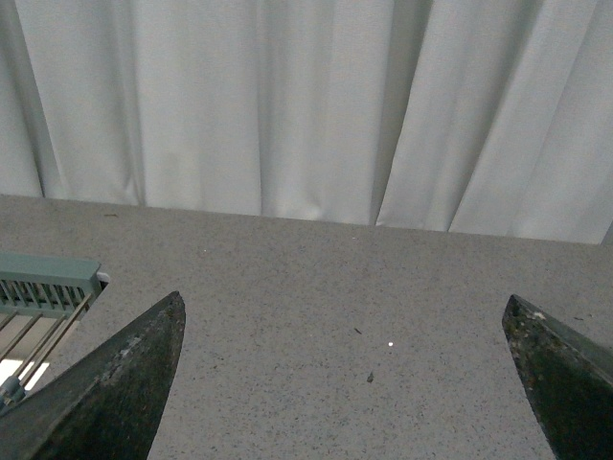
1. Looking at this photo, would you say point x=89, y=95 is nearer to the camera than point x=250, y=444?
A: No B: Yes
A: No
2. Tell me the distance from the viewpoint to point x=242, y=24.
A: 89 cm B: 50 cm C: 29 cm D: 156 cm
B: 50 cm
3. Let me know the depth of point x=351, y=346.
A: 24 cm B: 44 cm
B: 44 cm
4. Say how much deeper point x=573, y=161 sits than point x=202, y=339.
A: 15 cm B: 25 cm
A: 15 cm
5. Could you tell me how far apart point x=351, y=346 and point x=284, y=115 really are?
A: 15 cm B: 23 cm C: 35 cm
C: 35 cm
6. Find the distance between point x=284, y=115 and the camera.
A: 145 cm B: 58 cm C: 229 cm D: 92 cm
B: 58 cm
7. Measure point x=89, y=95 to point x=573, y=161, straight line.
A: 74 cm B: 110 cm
A: 74 cm
